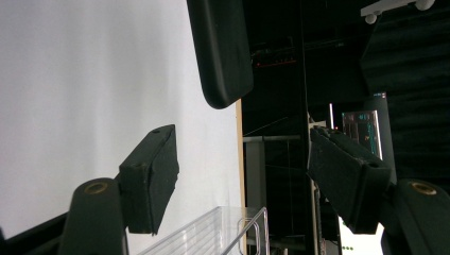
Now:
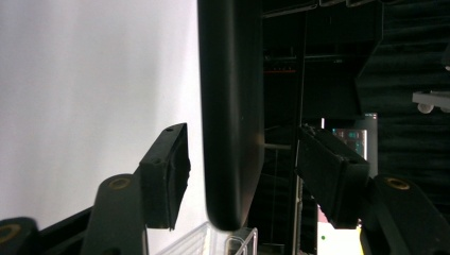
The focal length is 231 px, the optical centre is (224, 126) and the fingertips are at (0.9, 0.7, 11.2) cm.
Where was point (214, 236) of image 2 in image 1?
[228, 219]
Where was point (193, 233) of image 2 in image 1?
[206, 216]
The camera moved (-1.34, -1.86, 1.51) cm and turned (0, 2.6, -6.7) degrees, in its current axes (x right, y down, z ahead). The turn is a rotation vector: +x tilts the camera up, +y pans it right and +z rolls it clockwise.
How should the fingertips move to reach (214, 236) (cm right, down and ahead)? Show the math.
In image 1: (228, 219)
Lens distortion: small
Corrected for the turn = (228, 219) rotated by (0, -2.6, 6.7) degrees = (207, 218)
Parallax in y = 218 - 236 = -18 px
Pixels from centre = 218 - 126 = 92 px
Depth = (focal length · move down - pixels from centre · move ahead) / parallax = (231 · (-1.86) - 92 · 1.51) / (-18) = (-429.66 - 138.92) / (-18) = -568.58 / (-18) = 31.6 cm
Right of the camera = (x - centre x) · depth / focal length = (214 - 224) · 31.6 / 231 = -1.4 cm
Down from the camera = (y - centre y) · depth / focal length = (236 - 126) · 31.6 / 231 = 15.0 cm
Offset = (right, down, depth) - fingertips = (-1.4, 15.0, 31.6) - (0.9, 0.7, 11.2) = (-2.3, 14.3, 20.4) cm
If I closed now, would that point be between the fingertips? no
